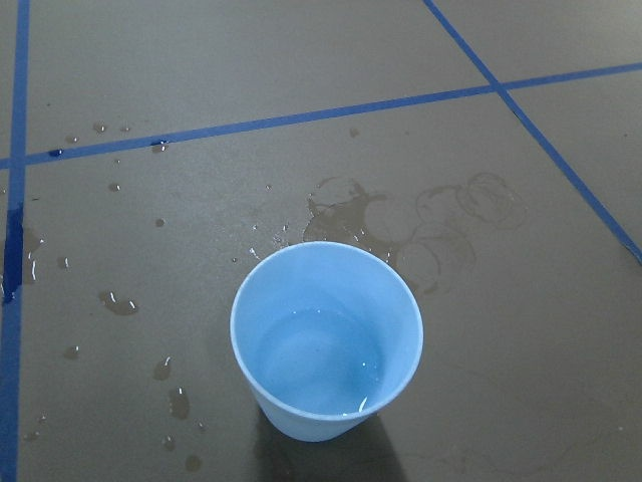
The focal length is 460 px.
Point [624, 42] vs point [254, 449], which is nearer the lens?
point [254, 449]

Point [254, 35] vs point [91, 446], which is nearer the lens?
point [91, 446]

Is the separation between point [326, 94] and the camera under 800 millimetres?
yes

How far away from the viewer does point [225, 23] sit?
443 millimetres

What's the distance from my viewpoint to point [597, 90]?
441 millimetres

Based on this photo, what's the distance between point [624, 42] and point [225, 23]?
424 millimetres

